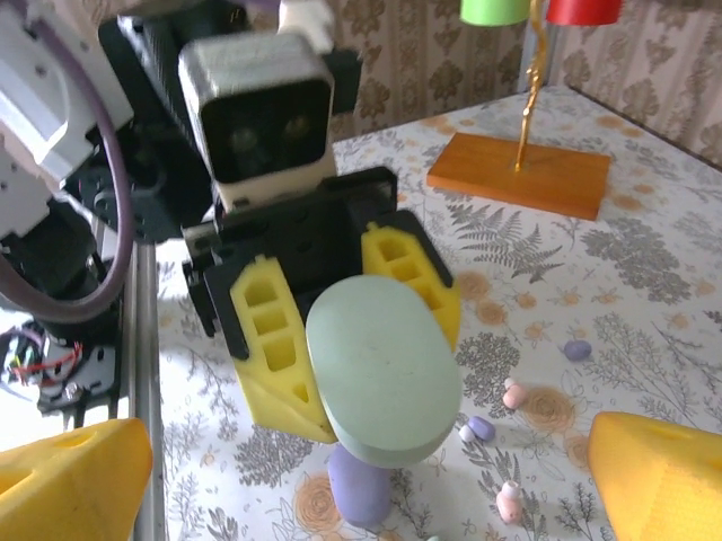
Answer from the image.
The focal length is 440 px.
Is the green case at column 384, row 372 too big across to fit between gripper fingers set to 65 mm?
no
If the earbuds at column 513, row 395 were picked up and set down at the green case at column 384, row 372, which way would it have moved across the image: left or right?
left
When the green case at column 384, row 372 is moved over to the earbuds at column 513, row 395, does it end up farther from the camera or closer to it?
farther
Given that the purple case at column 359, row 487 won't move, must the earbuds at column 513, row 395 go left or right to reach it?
left
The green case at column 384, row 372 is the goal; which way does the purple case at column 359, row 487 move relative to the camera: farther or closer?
closer
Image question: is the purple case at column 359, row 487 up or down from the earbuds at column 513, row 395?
down
